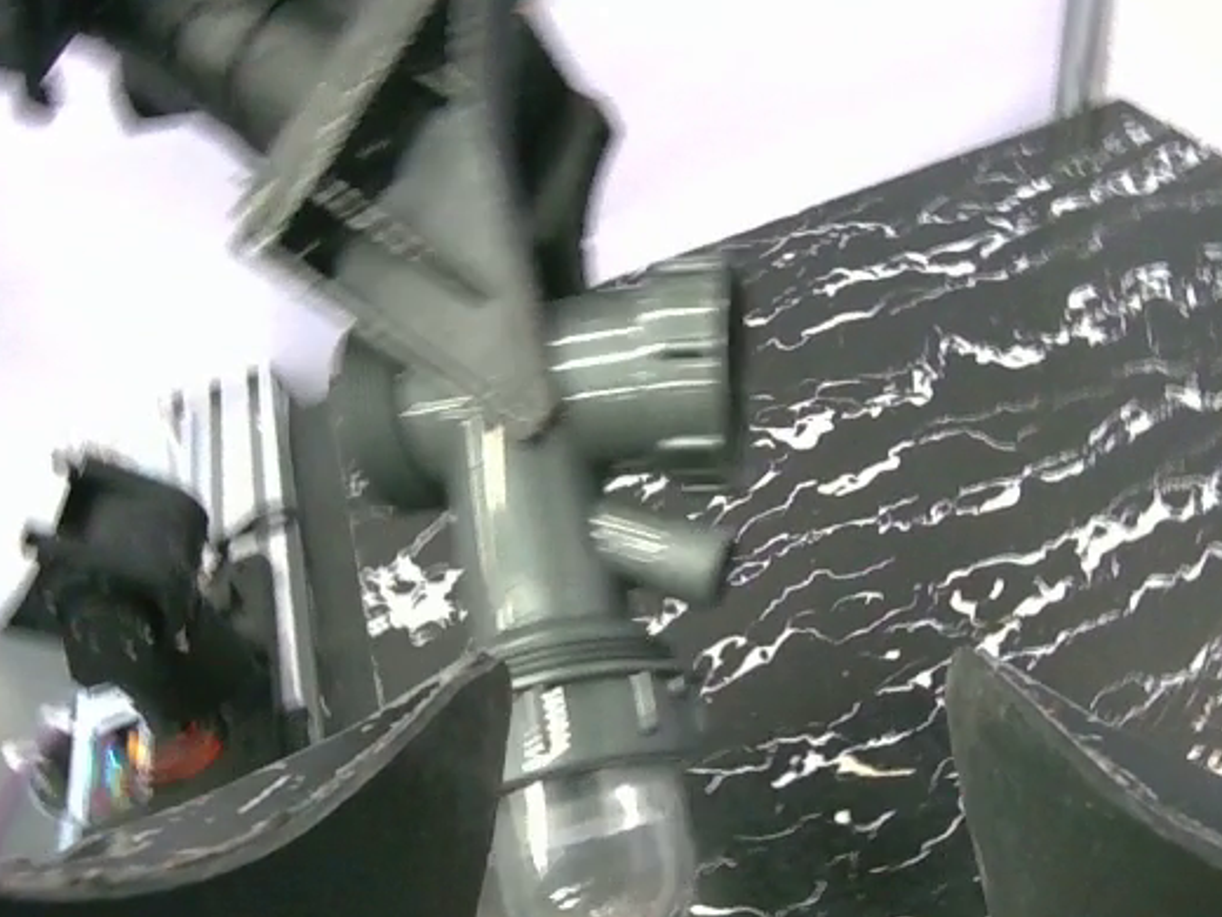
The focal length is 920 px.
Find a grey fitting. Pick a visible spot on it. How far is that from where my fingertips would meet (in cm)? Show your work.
Where the fingertips would meet: pixel (719, 664), depth ≈ 14.9 cm
Grey fitting: pixel (645, 356), depth ≈ 22.5 cm
Forward = object depth − fingertip depth = 22.5 − 14.9 = 7.6 cm
Right of the fingertips ≈ -1.9 cm
Down from the fingertips ≈ -6.5 cm
Distance = √(forward² + right² + down²) = √(7.6² + (-1.9)² + (-6.5)²) = 10.2 cm
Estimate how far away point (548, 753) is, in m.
0.20
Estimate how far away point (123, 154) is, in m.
0.59
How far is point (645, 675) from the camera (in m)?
0.21
